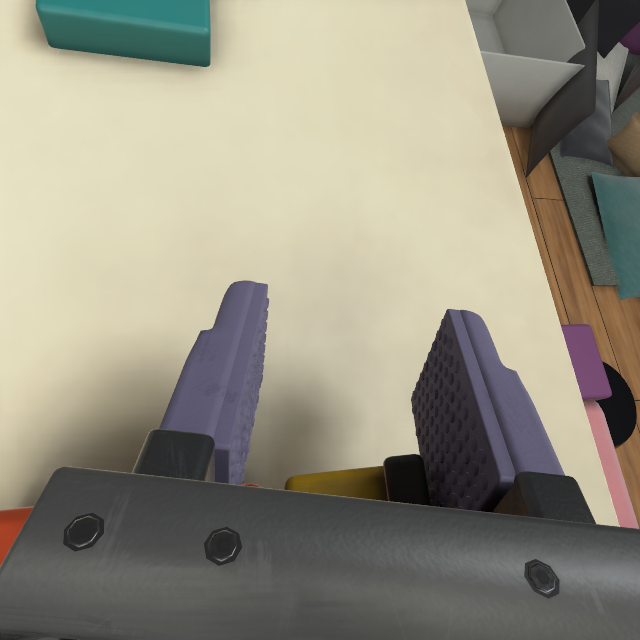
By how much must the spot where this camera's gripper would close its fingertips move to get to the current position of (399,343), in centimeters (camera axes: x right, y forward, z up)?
(2.6, 6.0, -0.2)

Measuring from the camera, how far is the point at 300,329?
7.18 inches

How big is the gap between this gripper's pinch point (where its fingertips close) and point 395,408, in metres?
0.06

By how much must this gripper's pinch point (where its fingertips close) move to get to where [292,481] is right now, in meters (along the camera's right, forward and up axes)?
(-0.015, -0.017, -0.034)

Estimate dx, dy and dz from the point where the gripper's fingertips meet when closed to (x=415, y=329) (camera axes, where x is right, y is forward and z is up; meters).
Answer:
(0.034, 0.064, 0.004)

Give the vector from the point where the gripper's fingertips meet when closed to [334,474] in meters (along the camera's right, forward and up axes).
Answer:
(-0.004, -0.016, -0.032)

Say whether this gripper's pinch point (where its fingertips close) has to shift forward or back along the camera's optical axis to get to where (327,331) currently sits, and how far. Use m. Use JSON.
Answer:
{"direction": "forward", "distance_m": 0.054}

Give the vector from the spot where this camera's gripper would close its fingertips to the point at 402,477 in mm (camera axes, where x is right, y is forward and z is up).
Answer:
(12, -23, -31)

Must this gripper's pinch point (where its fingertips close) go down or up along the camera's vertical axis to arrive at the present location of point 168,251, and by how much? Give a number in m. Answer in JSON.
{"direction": "up", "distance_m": 0.036}

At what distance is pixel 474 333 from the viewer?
0.366 feet

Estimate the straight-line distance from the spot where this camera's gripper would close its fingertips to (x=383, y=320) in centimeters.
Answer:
6.5

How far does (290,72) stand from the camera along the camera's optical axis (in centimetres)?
23.0

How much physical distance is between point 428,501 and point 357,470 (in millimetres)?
19

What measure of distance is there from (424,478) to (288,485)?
3.4cm

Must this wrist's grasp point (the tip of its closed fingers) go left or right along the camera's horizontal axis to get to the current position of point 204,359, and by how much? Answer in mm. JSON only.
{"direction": "left", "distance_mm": 32}

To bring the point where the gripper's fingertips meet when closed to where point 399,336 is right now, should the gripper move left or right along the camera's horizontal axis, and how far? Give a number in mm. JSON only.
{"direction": "right", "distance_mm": 27}

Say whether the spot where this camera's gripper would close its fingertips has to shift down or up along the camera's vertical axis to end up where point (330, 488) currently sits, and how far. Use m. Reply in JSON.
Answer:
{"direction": "down", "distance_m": 0.035}

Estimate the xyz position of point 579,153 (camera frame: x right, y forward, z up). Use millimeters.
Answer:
(1016, 1730, 652)

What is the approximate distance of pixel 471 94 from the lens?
258 millimetres
